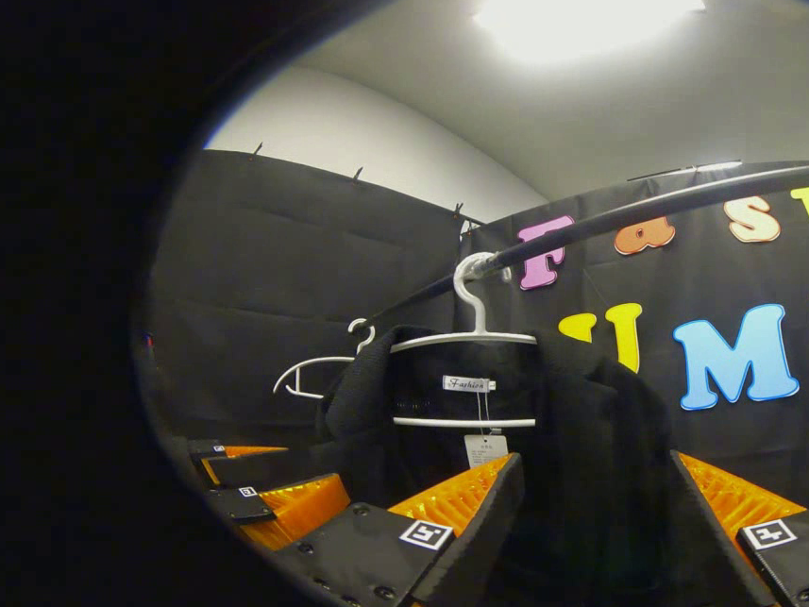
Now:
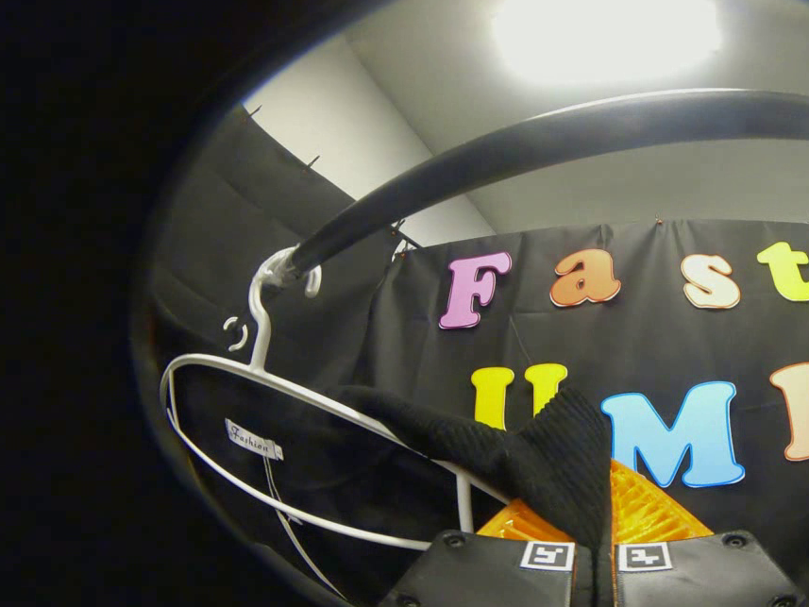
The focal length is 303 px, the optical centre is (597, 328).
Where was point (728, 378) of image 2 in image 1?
[777, 301]
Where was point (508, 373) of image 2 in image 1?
[590, 317]
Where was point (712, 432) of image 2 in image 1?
[768, 350]
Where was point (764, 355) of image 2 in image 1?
[806, 279]
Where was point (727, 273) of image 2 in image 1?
[766, 210]
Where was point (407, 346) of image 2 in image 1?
[495, 310]
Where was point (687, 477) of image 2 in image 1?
[751, 391]
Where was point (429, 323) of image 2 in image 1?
[510, 286]
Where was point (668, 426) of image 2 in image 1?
[731, 346]
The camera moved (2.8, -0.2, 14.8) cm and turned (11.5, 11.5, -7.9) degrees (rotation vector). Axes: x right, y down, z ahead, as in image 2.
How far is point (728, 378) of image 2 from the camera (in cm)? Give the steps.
In image 1: (777, 301)
Lens distortion: too large to triangulate
Depth by eye: about 67.3 cm
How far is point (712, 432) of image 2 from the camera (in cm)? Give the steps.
In image 1: (768, 350)
Lens distortion: too large to triangulate
Depth by eye: about 61.0 cm
